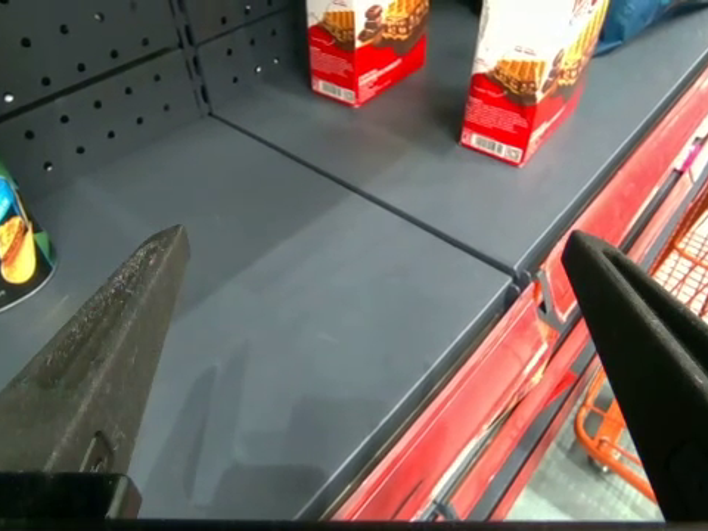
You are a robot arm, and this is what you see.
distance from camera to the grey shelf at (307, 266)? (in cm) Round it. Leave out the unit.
25
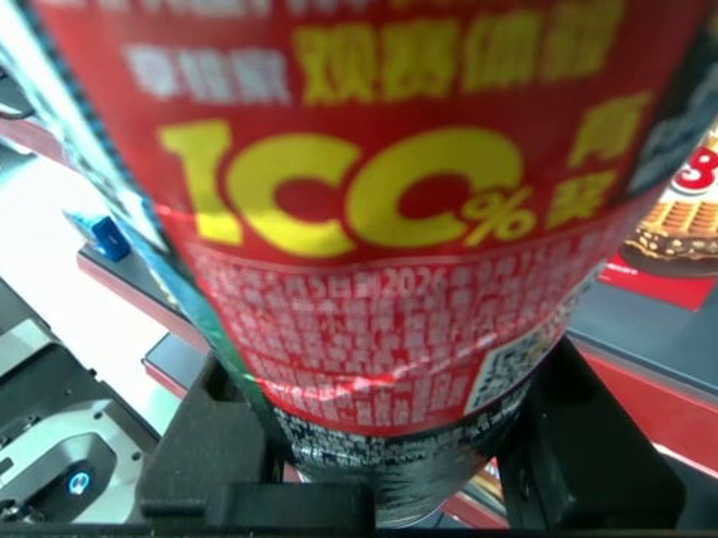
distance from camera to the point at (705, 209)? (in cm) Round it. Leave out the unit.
24
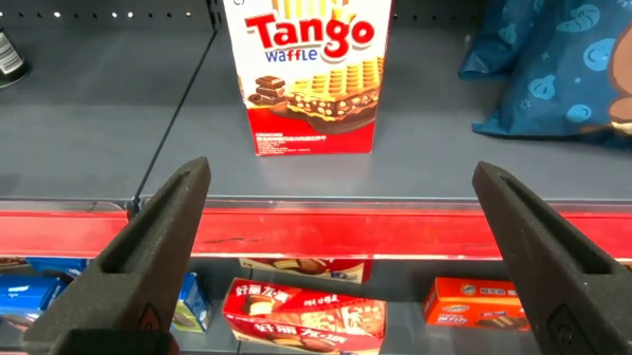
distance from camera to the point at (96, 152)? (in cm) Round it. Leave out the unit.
29
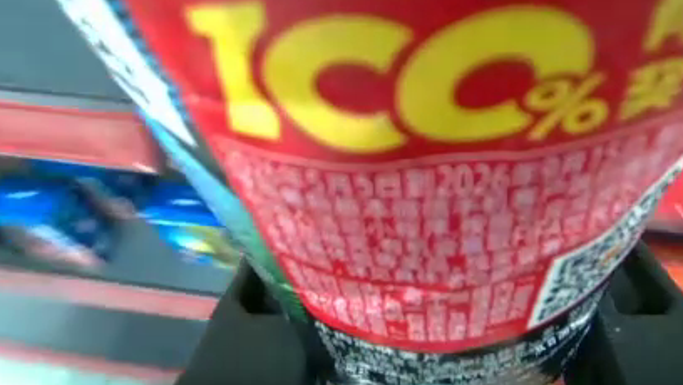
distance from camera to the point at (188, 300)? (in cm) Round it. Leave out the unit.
69
